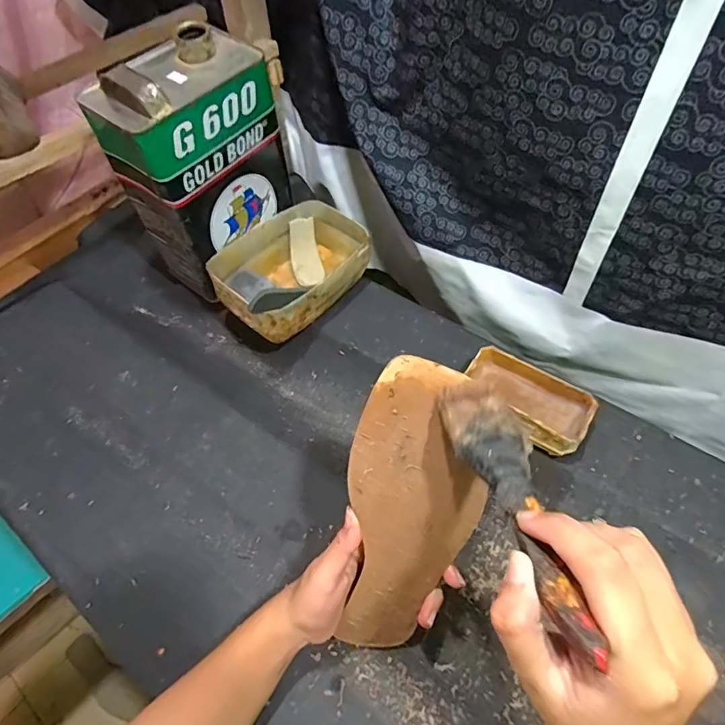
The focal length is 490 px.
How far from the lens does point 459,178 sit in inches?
25.96

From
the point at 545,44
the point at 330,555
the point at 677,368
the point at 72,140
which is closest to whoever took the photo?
the point at 330,555

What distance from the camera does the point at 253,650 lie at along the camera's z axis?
1.139ft

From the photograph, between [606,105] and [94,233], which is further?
[94,233]

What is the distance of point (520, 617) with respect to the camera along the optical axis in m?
0.195

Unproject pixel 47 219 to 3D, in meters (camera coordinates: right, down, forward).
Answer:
(-0.457, -0.207, 0.712)

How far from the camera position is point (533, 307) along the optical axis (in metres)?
0.713

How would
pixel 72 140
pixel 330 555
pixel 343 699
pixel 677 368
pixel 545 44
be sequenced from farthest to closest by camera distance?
1. pixel 677 368
2. pixel 72 140
3. pixel 545 44
4. pixel 343 699
5. pixel 330 555

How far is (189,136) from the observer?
0.463m

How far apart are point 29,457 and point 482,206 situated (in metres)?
0.616

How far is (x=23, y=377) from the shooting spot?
22.34 inches

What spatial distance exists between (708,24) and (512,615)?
0.495 metres

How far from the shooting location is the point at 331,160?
791 millimetres

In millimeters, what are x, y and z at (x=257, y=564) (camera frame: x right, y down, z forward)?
(-95, 183, 445)

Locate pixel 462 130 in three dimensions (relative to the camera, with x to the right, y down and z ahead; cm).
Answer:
(12.2, -28.4, 60.1)

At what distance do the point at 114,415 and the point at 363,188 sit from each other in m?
0.558

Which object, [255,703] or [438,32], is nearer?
[255,703]

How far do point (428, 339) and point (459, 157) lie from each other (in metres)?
0.248

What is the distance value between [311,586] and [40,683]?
120.0 centimetres

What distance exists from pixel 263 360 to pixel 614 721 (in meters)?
0.491

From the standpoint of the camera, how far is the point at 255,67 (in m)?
0.479

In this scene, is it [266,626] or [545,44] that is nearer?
[266,626]

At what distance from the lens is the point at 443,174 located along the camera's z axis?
67.9 cm
